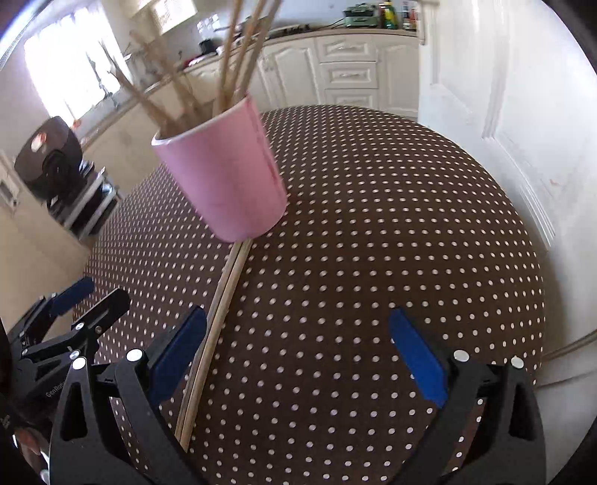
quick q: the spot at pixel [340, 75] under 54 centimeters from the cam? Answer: No
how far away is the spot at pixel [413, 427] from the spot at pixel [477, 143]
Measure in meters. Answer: 0.460 meters
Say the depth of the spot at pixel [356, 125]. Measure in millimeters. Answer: 285 millimeters
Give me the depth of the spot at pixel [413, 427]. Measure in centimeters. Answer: 9.6 centimeters
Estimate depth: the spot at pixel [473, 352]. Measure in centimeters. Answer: 11.1 centimeters
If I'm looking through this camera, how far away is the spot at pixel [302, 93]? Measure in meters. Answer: 1.521 meters
